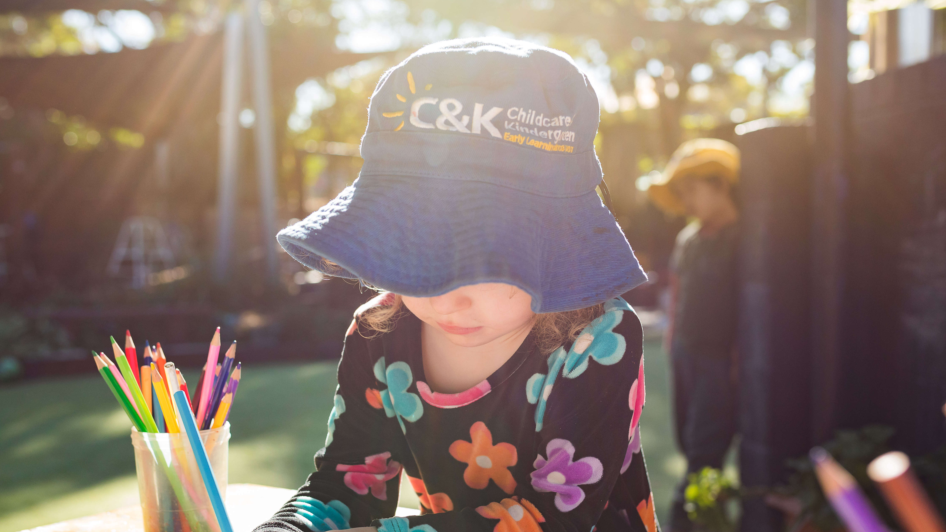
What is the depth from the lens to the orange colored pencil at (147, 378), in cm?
101.8
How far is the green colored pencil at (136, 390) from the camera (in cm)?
100.6
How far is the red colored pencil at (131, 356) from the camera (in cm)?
101.8
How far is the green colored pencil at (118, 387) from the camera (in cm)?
102.1
